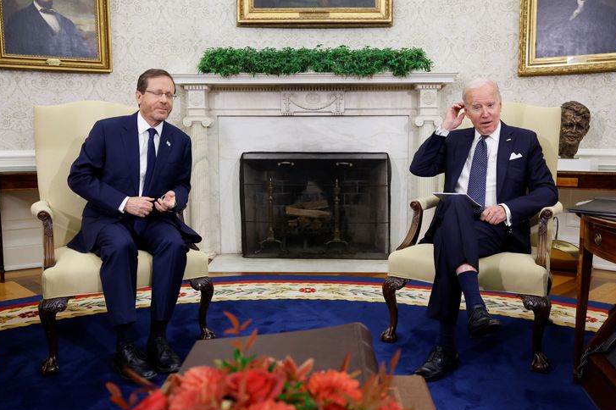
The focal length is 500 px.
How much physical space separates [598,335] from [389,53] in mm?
2964

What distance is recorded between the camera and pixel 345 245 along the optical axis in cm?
481

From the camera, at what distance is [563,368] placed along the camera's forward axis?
2.43 metres

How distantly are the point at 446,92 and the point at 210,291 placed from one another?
317cm

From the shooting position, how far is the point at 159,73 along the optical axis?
273 centimetres

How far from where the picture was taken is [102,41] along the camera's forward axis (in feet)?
15.3

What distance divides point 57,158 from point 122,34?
2.36m

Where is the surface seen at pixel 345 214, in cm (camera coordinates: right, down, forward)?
(36, 9, 486)

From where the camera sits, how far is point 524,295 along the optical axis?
7.81 feet

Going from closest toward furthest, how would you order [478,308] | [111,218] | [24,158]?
[478,308], [111,218], [24,158]

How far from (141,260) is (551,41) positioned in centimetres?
401

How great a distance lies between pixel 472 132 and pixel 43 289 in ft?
7.78

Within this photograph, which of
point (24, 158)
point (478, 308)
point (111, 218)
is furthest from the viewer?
point (24, 158)

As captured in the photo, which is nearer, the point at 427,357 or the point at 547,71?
the point at 427,357

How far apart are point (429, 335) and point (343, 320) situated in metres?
0.53

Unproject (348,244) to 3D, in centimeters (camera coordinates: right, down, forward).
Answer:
(40, 38, 486)

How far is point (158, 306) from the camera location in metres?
2.45

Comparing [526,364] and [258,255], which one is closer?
[526,364]

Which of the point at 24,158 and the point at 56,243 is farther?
the point at 24,158

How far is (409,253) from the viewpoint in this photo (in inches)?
103

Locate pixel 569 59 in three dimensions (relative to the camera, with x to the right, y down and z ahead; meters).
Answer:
(2.35, -1.30, 4.41)

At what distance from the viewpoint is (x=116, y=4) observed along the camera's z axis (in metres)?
4.73

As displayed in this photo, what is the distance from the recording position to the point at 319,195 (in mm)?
4849
